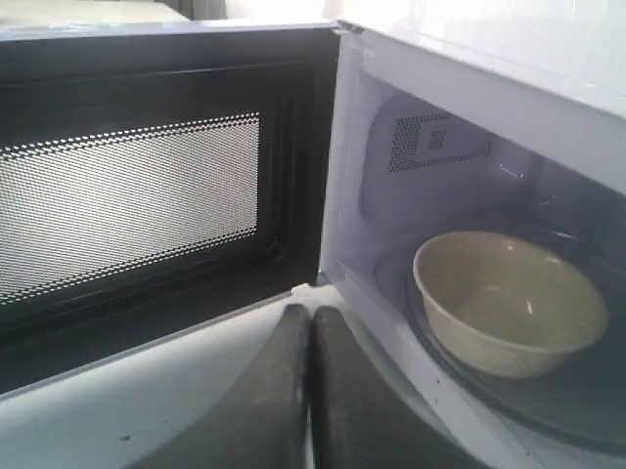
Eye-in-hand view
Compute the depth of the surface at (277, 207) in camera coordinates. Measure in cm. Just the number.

44.4

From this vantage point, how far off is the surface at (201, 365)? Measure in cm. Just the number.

39.1

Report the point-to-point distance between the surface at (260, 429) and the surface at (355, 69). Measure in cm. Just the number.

33.6

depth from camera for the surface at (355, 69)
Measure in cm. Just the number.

36.9

